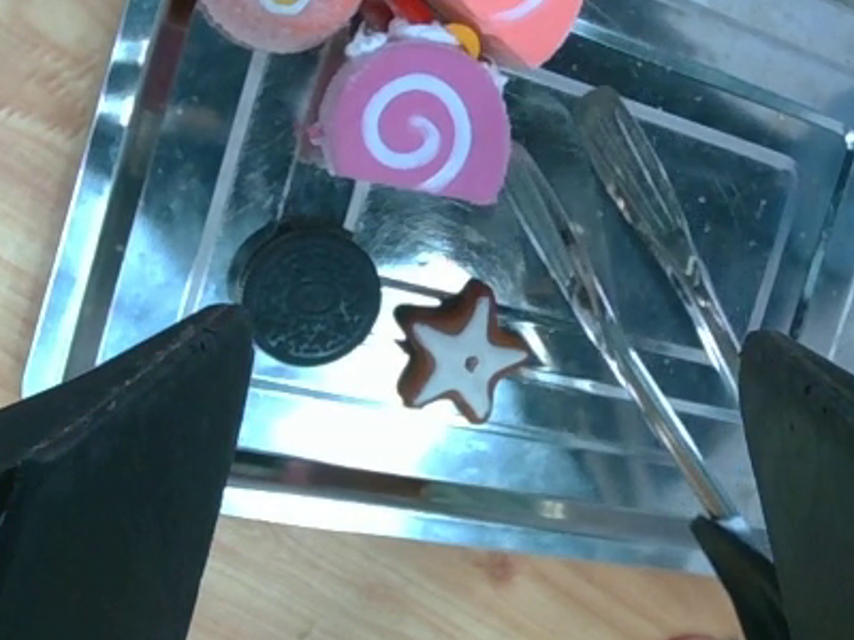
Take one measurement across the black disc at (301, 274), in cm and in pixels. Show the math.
Physical span ≈ 5.1 cm
Edges: (274, 217), (339, 356)
Apparent span = √((339 − 274)² + (356 − 217)²) = 153 px
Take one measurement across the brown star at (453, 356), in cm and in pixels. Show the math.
Physical span ≈ 4.8 cm
Edges: (420, 306), (492, 414)
Apparent span = √((492 − 420)² + (414 − 306)²) = 130 px
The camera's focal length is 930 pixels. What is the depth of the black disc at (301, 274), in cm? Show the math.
Distance from the camera = focal length × physical span ÷ apparent span = 930 × 5.1 ÷ 153 = 31.0 cm
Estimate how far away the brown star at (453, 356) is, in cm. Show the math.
Distance from the camera = focal length × physical span ÷ apparent span = 930 × 4.8 ÷ 130 = 34.3 cm
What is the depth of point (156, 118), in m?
0.288
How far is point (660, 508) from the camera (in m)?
0.379
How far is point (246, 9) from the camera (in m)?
0.256
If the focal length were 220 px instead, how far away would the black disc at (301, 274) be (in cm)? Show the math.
Distance from the camera = focal length × physical span ÷ apparent span = 220 × 5.1 ÷ 153 = 7.3 cm
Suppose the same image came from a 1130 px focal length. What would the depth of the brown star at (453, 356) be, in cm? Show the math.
Distance from the camera = focal length × physical span ÷ apparent span = 1130 × 4.8 ÷ 130 = 41.7 cm
